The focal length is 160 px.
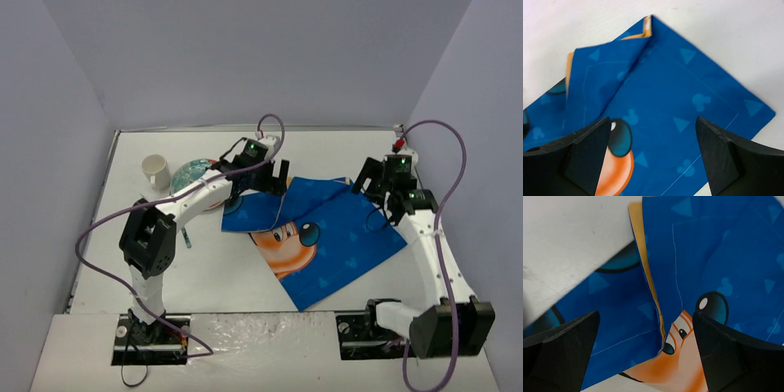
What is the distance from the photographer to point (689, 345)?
293 mm

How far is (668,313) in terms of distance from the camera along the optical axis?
0.262m

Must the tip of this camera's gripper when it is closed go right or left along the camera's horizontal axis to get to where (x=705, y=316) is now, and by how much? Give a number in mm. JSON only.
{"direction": "right", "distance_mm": 48}

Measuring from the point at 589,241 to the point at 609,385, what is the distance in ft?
0.752

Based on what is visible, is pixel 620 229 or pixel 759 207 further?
pixel 759 207

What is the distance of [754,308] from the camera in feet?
1.056

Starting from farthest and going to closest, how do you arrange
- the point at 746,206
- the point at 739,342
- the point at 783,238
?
1. the point at 783,238
2. the point at 746,206
3. the point at 739,342

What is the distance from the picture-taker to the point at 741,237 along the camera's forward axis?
29.2 cm

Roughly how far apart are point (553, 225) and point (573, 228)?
0.024 meters

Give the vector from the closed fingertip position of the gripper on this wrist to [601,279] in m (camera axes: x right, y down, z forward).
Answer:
(-0.070, -0.043, 0.087)

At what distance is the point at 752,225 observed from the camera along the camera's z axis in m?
0.295

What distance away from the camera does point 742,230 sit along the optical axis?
29.0 cm

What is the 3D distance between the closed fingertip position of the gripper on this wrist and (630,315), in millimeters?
110

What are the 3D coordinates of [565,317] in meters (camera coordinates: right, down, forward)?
(-0.125, 0.030, 0.229)

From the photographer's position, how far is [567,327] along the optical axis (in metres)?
0.100

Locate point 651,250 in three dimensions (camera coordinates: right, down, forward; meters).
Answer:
(0.001, -0.072, 0.249)

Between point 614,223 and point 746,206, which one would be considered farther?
point 746,206

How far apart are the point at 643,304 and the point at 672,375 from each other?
14.8 cm

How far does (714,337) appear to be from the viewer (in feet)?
0.325

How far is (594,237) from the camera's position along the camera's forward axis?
0.227m

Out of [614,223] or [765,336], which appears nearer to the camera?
[614,223]

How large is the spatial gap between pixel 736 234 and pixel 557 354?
0.323 m

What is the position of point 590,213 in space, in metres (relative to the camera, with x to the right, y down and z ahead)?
(-0.086, -0.117, 0.222)

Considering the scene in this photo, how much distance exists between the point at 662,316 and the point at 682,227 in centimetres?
14.9

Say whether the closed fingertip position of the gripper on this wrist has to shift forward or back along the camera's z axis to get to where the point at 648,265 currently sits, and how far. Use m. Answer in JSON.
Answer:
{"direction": "forward", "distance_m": 0.099}

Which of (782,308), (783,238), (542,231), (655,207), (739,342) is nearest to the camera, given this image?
(739,342)
